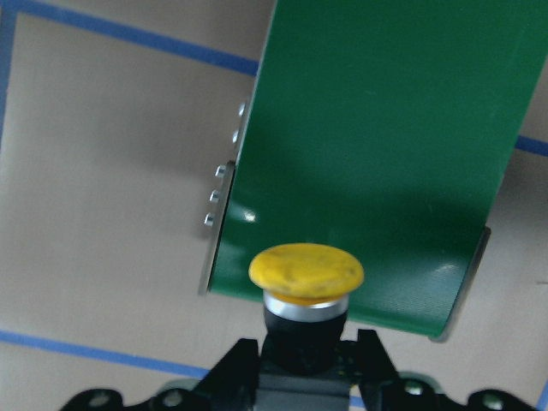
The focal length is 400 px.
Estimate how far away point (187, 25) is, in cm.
26.7
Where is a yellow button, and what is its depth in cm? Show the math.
Position in the image: (303, 273)
Endpoints: (249, 274), (363, 274)
Span in the image = 363 - 249 = 114 px
Actual span ≈ 4.2 cm
Distance from the camera = focal length × actual span / span in the image = 400 × 4.2 / 114 = 14.7 cm
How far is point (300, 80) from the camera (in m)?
0.21
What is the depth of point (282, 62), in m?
0.21
